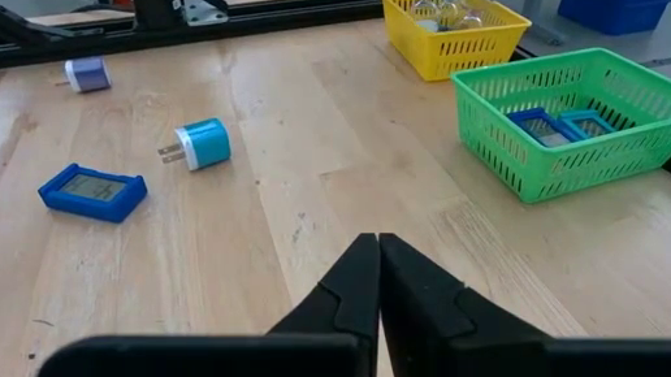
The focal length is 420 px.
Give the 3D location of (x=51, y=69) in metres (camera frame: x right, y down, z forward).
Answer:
(-0.322, -0.135, 0.473)

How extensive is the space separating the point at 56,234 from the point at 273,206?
0.473 ft

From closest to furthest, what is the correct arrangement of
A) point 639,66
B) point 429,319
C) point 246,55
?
point 429,319
point 639,66
point 246,55

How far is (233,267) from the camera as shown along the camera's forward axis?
0.257m

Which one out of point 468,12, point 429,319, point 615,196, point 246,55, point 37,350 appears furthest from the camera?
point 246,55

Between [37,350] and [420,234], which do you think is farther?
[420,234]

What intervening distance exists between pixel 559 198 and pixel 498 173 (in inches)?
1.74

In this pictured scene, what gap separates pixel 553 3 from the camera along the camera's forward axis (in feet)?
9.835

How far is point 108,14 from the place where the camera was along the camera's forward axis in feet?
1.859

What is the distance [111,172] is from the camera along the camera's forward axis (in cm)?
33.0

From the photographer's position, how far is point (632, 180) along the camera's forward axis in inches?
12.23

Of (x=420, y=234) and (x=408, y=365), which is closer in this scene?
(x=408, y=365)

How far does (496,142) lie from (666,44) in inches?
114.36

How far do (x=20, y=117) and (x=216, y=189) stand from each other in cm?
23.5

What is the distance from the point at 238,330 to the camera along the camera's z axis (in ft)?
0.736

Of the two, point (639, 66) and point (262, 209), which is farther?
point (639, 66)

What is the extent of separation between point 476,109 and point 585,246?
11.5 centimetres

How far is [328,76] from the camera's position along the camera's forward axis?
1.481ft

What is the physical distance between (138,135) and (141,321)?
0.196 metres

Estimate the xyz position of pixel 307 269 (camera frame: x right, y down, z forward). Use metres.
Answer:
(-0.017, 0.048, 0.255)

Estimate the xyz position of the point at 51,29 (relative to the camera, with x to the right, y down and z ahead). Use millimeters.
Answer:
(-335, -188, 491)

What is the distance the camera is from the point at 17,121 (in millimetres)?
390

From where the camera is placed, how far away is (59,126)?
0.382 metres
